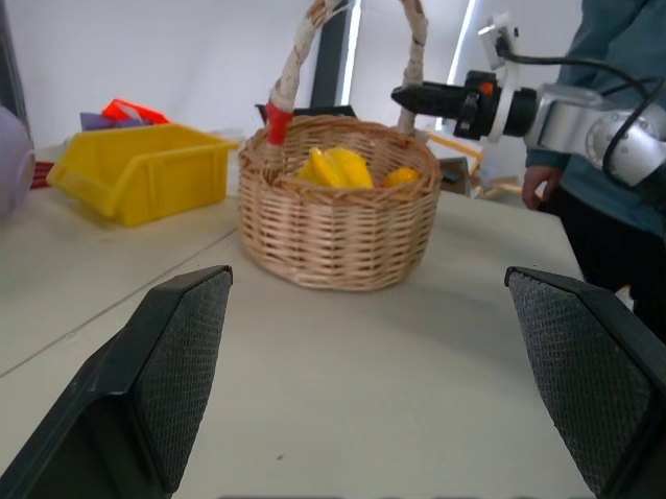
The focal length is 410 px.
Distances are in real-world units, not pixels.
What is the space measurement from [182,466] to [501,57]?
0.412 metres

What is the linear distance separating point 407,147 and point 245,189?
0.181m

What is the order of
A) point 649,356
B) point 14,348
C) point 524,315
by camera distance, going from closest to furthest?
point 649,356 < point 524,315 < point 14,348

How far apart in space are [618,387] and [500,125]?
0.357 m

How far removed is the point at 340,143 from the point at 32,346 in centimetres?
35.3

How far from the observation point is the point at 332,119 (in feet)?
1.550

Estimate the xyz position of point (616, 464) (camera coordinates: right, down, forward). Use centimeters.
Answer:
(4.4, 3.4, 6.3)

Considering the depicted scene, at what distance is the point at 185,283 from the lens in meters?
0.081

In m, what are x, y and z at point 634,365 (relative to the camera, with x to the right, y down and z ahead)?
(0.045, 0.017, 0.060)

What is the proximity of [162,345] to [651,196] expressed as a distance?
404mm

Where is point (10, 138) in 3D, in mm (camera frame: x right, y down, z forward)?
(-301, -104, 380)

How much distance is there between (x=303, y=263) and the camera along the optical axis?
14.17 inches

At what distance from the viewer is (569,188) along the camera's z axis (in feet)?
2.667

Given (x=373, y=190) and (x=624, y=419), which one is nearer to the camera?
(x=624, y=419)

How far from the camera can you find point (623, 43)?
704mm

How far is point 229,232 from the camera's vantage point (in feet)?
1.515

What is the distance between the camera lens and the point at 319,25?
29.5 centimetres

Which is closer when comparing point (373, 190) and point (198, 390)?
point (198, 390)

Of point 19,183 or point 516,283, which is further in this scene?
point 19,183

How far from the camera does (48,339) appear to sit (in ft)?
0.911

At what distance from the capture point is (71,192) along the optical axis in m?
0.443

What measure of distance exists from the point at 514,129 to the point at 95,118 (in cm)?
61.6

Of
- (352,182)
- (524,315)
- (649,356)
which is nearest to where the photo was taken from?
(649,356)
